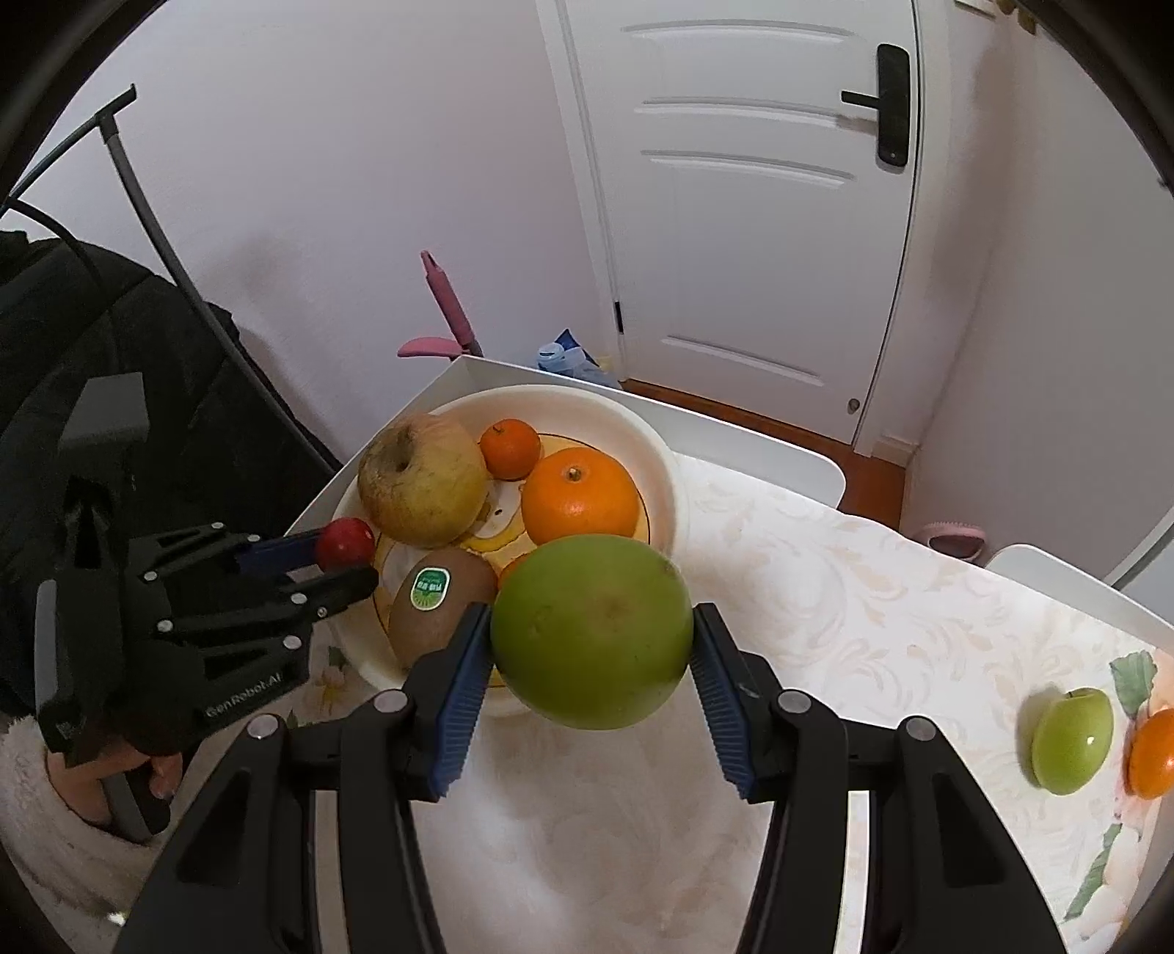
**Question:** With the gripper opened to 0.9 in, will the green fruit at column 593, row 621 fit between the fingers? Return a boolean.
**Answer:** False

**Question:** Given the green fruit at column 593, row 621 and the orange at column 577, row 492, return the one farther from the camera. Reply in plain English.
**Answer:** Of the green fruit at column 593, row 621 and the orange at column 577, row 492, the more distant from the viewpoint is the orange.

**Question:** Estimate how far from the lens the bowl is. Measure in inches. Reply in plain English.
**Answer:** The bowl has a depth from the camera of 10.3 in.

